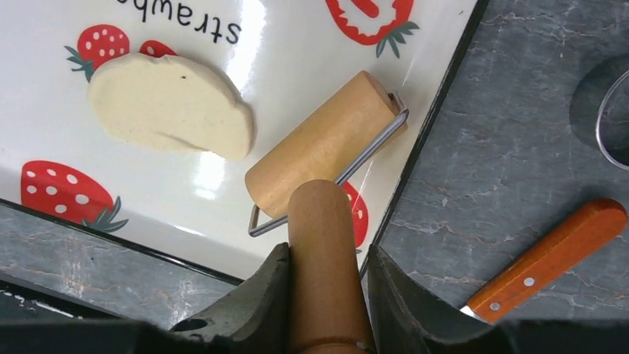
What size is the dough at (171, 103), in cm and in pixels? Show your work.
True size: about 10.5 cm
Endpoints: (87, 92), (250, 114)
Apparent size = sqrt((250 - 87)^2 + (114 - 92)^2) = 164 px
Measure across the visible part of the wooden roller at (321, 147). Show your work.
True size: about 3.3 cm
Endpoints: (301, 124), (342, 170)
Apparent size = sqrt((342 - 301)^2 + (170 - 124)^2) = 62 px
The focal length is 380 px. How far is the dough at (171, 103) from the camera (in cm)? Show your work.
Distance from the camera = focal length * true size / apparent size = 380 * 10.5 / 164 = 24.3 cm
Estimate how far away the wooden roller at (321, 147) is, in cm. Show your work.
Distance from the camera = focal length * true size / apparent size = 380 * 3.3 / 62 = 20.2 cm
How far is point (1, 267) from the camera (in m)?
0.312
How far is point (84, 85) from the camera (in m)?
0.237
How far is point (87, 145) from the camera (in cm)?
25.5
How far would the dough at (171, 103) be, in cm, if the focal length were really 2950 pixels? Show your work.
Distance from the camera = focal length * true size / apparent size = 2950 * 10.5 / 164 = 188.9 cm
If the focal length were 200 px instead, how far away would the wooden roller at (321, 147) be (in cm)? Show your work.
Distance from the camera = focal length * true size / apparent size = 200 * 3.3 / 62 = 10.6 cm
